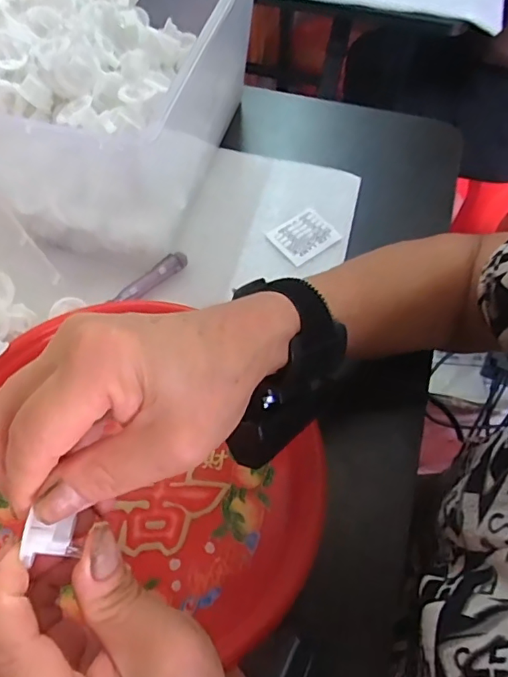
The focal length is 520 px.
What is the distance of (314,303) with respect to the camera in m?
0.252

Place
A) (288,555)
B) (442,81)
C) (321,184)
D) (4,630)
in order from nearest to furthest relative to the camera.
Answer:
1. (4,630)
2. (288,555)
3. (321,184)
4. (442,81)

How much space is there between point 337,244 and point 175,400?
0.959 feet

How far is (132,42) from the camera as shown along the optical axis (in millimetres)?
459

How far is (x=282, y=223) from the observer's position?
1.461ft

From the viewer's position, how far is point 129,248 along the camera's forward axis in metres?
0.405

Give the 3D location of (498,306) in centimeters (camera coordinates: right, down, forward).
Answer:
(14.3, -1.9, 30.3)

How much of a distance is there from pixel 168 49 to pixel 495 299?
36.2cm

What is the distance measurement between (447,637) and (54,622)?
183 millimetres

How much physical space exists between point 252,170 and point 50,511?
0.371 meters

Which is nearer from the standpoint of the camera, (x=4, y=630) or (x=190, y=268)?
(x=4, y=630)

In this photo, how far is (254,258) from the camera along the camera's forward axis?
0.433 metres

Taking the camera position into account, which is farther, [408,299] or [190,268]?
[190,268]

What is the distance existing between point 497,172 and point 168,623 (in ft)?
2.856

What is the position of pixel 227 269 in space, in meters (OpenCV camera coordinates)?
(-0.022, -0.057, 0.427)

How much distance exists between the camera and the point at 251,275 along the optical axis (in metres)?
0.429

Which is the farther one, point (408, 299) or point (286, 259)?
point (286, 259)

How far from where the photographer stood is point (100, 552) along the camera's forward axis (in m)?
0.195

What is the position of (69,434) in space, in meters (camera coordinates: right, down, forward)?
(-0.064, 0.033, 0.179)

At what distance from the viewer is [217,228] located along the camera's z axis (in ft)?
1.424

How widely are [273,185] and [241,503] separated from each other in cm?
28.2

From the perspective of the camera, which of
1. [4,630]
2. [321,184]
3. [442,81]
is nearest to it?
[4,630]

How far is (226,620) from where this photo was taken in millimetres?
292
